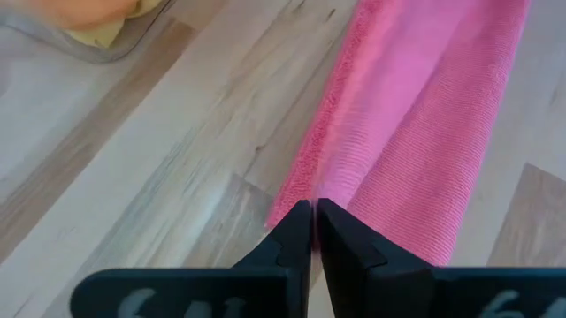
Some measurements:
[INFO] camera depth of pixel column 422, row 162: 19 centimetres.
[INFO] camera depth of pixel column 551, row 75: 22 centimetres.
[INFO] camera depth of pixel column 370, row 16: 22 centimetres.
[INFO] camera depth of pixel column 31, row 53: 23 centimetres.
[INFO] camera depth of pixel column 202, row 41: 23 centimetres.
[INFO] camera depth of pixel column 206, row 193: 19 centimetres.
